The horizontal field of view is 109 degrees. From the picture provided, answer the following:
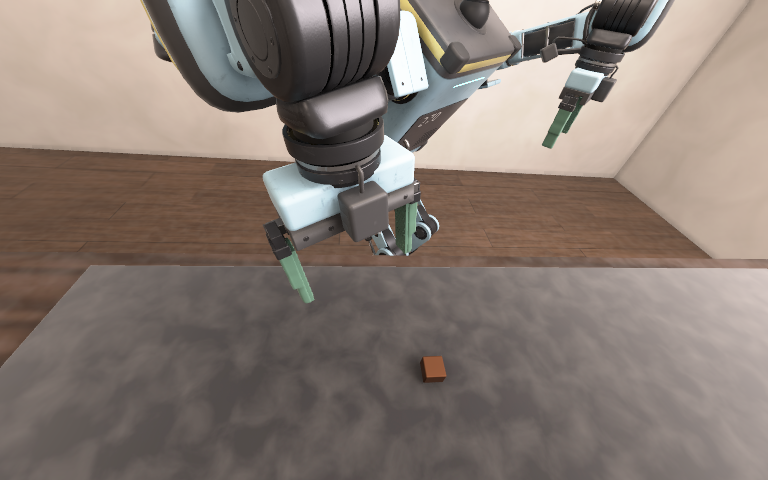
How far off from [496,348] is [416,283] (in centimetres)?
17.0

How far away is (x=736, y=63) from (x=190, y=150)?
12.991 ft

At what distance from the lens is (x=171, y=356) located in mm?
390

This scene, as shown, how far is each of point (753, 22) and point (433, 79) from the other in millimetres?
2790

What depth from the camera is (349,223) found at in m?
0.20

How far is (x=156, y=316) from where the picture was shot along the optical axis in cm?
42.9

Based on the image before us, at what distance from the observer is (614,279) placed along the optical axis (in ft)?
1.93

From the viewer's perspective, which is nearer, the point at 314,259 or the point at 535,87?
the point at 314,259

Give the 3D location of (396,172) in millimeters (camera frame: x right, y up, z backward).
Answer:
(10, 53, -219)

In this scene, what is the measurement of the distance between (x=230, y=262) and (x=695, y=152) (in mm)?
3139

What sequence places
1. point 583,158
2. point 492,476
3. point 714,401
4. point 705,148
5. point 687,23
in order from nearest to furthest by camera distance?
point 492,476 < point 714,401 < point 687,23 < point 705,148 < point 583,158

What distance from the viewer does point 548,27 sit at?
0.73 meters

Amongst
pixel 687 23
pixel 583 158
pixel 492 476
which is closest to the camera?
pixel 492 476

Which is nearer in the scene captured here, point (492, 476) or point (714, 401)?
point (492, 476)

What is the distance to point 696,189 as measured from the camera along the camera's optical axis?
2.08 meters

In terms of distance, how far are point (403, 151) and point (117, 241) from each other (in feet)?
6.58

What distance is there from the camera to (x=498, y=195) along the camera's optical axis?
2.29 meters

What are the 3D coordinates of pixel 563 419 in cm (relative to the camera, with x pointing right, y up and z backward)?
(24.7, -24.7, -38.3)

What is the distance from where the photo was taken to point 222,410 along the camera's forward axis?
1.150 feet

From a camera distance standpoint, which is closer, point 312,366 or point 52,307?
point 312,366

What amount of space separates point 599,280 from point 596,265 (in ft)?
0.20

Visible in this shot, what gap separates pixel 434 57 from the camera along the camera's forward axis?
0.57 m

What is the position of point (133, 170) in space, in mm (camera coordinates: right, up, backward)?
(-1834, 509, -2037)
